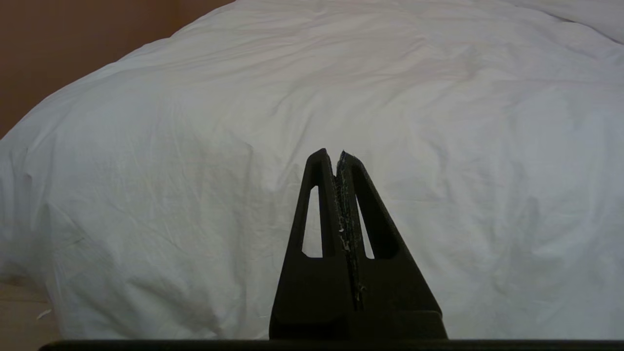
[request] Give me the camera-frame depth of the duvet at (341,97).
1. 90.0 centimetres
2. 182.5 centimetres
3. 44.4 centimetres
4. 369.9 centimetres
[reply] 3. 44.4 centimetres
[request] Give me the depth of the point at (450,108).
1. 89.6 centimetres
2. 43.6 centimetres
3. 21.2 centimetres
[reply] 2. 43.6 centimetres
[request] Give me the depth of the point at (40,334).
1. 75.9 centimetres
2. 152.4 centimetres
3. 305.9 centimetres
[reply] 1. 75.9 centimetres
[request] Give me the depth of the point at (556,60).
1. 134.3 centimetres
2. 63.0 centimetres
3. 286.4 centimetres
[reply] 2. 63.0 centimetres
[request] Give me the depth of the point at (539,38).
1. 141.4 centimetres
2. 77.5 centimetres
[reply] 2. 77.5 centimetres
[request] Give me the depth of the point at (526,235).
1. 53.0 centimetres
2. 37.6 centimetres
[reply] 2. 37.6 centimetres
